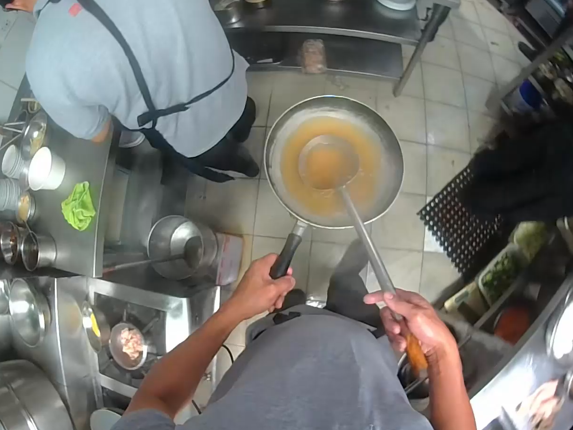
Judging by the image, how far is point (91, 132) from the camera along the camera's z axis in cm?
52.3

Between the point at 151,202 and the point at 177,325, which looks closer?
the point at 177,325

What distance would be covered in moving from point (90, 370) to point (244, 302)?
0.81m

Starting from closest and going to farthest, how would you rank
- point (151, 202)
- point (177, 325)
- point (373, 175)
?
point (373, 175) < point (177, 325) < point (151, 202)

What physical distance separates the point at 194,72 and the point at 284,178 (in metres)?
0.32

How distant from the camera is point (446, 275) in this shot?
1.36m

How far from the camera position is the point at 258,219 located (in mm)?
1523

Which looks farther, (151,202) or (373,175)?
(151,202)

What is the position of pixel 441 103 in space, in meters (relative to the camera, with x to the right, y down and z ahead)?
(0.920, -0.694, 1.485)

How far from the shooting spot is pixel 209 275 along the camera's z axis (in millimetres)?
1115

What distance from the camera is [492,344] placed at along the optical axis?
702 mm

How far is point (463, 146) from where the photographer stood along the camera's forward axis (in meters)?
1.45

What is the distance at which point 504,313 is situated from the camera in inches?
33.22

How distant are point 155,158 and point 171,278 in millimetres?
515

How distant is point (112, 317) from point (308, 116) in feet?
2.66

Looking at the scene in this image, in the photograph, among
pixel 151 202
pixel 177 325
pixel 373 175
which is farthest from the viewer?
pixel 151 202

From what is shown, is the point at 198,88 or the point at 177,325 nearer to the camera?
the point at 198,88

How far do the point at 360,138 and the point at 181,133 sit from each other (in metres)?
0.45

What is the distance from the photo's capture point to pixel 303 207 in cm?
62.3

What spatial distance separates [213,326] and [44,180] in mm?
704

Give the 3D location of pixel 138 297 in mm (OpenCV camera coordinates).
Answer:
(-476, 252, 817)

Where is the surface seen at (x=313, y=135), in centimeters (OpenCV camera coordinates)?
(5.9, -17.4, 62.3)

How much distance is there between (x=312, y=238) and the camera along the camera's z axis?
1468 mm
